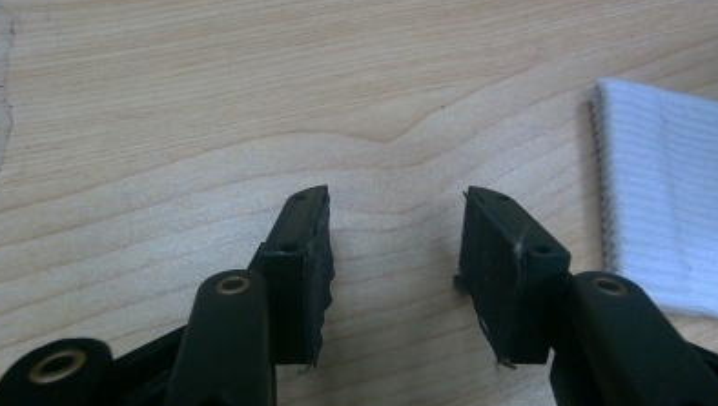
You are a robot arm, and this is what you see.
Distance of the sock @ <671, 215> from the lens (cm)? -> 11.0
What's the distance from my viewpoint to pixel <217, 79> (cm)? -> 13.6
Which is nearer in depth, pixel <416, 232> or pixel <525, 46>? -> pixel <416, 232>
